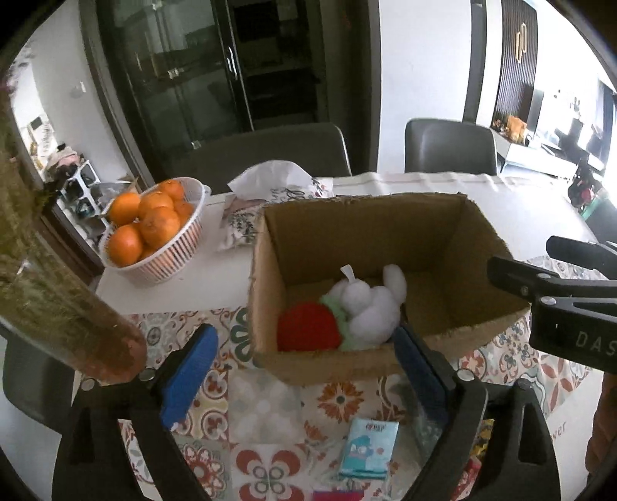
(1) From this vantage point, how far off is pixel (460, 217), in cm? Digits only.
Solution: 23.5
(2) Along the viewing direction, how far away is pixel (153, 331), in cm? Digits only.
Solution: 31.9
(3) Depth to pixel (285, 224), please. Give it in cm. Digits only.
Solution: 24.4
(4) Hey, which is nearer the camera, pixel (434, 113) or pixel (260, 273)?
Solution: pixel (260, 273)
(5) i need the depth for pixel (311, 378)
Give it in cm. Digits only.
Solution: 21.2
